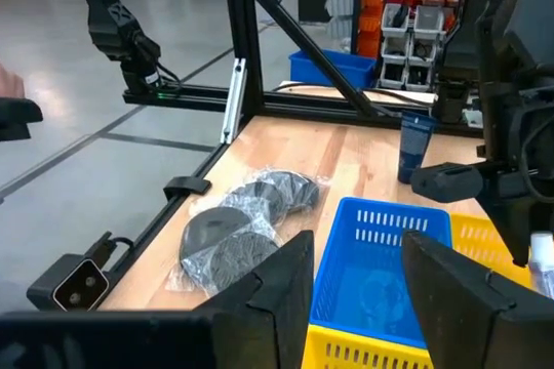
To align with the gripper, the blue basket at 360,303 must be shifted in the image frame to the left.
From the blue basket at 360,303, the spot where the yellow basket at 338,350 is lies, in the camera's frame, 1.0 inches to the left, 0.3 inches down and 3.1 inches back.
